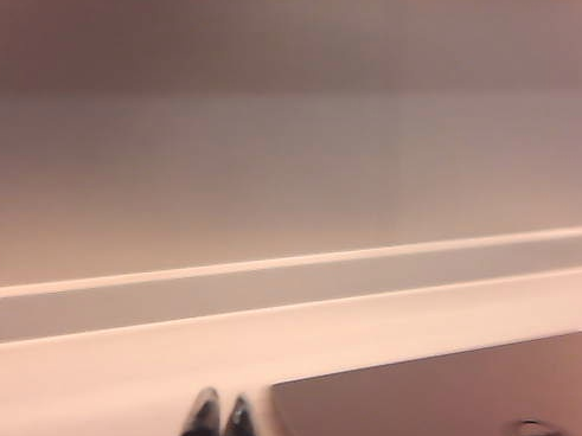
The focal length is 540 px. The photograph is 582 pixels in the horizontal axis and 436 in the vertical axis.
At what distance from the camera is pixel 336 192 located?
598 millimetres

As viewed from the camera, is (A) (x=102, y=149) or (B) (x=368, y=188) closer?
(A) (x=102, y=149)

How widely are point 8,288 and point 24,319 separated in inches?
1.29

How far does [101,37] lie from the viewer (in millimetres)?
470

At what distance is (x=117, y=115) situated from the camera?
0.496 meters

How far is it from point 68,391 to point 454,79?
0.499 metres

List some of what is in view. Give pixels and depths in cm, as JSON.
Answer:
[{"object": "laptop", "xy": [478, 415], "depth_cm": 39.6}]

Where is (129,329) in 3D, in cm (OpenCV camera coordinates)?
(-16.3, 11.3, 54.3)

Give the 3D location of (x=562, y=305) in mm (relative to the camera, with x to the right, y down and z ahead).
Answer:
(306, 98, 622)

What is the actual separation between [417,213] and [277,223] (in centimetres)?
17.5

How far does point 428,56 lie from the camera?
0.587m

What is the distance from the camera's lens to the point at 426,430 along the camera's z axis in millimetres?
377

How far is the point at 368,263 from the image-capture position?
24.50 inches

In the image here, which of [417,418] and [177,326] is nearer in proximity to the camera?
[417,418]

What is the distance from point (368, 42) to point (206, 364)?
14.12 inches

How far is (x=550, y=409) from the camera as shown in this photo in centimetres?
40.4

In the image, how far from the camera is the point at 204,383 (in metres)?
0.459

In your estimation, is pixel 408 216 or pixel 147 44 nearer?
pixel 147 44
